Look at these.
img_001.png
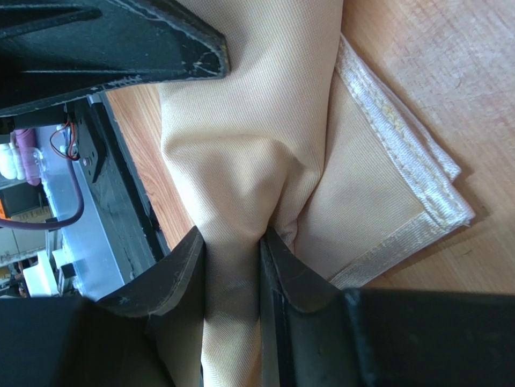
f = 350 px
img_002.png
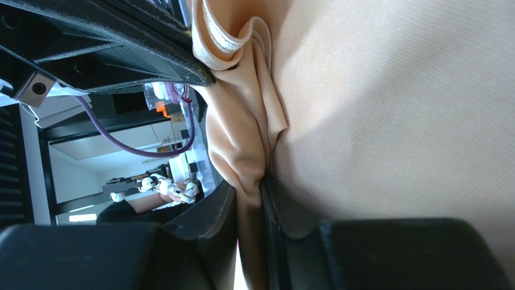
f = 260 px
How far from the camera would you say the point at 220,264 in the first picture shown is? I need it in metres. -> Roughly 0.121 metres
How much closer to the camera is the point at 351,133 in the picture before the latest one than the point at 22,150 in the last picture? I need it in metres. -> 2.856 metres
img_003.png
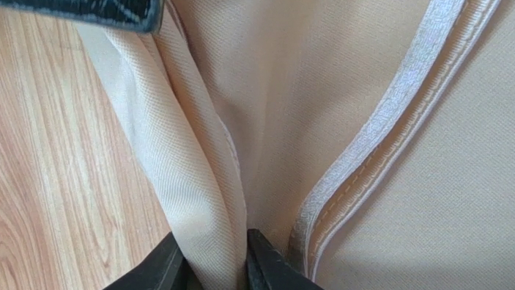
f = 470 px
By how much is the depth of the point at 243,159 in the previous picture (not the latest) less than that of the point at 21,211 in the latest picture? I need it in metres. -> 0.092 metres
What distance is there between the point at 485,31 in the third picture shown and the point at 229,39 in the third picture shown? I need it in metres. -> Roughly 0.065 metres
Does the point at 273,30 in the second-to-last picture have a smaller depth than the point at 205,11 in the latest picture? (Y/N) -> Y
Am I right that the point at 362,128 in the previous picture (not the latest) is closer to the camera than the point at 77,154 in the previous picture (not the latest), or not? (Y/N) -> Y
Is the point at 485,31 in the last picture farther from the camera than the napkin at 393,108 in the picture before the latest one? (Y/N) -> Y
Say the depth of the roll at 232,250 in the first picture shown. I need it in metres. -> Roughly 0.120 metres
